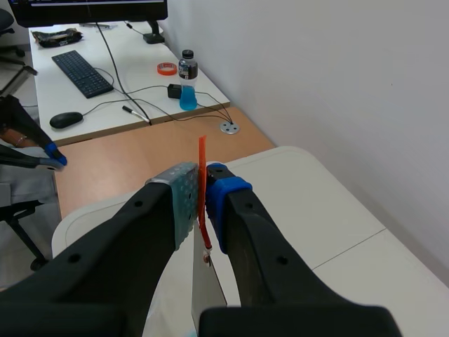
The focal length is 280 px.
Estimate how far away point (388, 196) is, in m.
0.640
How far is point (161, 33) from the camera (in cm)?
152.5
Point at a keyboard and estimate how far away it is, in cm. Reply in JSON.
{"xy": [83, 71], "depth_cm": 115.3}
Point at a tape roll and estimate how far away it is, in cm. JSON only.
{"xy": [168, 68], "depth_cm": 125.3}
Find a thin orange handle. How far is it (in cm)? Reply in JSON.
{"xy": [202, 175], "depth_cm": 12.4}
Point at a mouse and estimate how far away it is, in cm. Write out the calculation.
Position in the image: (65, 120)
Opposite edges: (51, 124), (82, 114)
Apparent size = sqrt((82 - 51)**2 + (124 - 114)**2) = 33 px
True size ~ 10.3 cm
Distance from the camera = focal length * true size / apparent size = 280 * 10.3 / 33 = 87.4 cm
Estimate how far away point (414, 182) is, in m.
0.575
